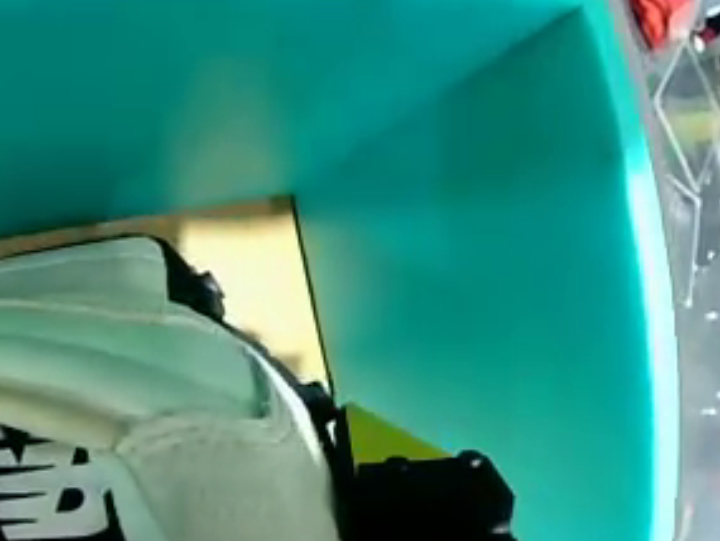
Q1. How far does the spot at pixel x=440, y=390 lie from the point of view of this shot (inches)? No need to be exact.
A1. Around 5in.

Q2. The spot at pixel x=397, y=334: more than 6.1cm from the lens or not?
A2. yes

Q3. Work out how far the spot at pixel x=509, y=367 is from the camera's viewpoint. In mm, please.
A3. 112mm.

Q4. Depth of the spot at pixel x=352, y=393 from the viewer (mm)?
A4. Somewhere near 183mm.

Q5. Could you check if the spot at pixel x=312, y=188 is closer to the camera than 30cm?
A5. yes

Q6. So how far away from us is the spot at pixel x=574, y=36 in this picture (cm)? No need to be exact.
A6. 8cm from the camera.

